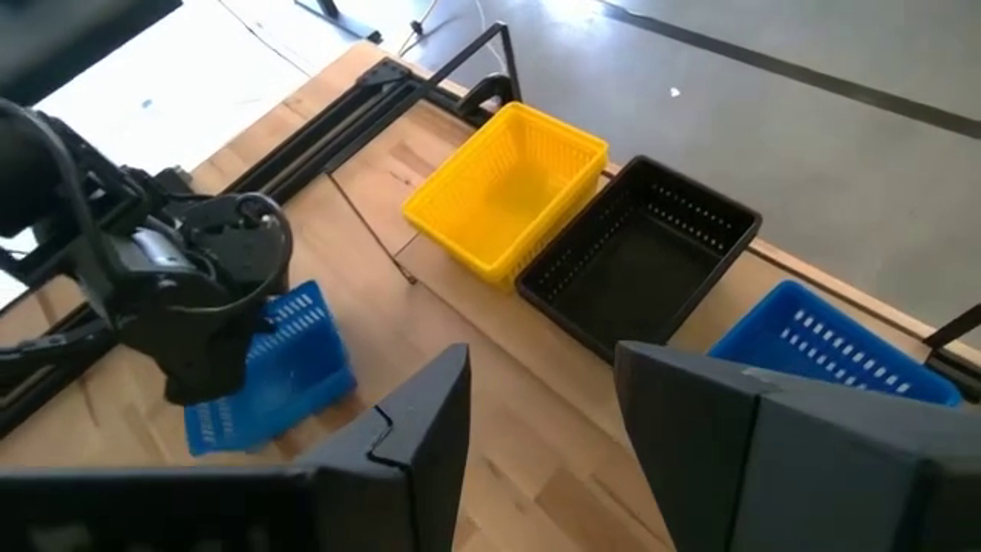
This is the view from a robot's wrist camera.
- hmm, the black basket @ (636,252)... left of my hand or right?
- Looks like right.
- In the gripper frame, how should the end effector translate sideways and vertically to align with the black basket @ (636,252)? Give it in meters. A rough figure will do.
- Move 0.11 meters right and 0.08 meters down.
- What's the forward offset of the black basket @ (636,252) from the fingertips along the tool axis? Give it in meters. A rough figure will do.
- Something like 0.34 meters.
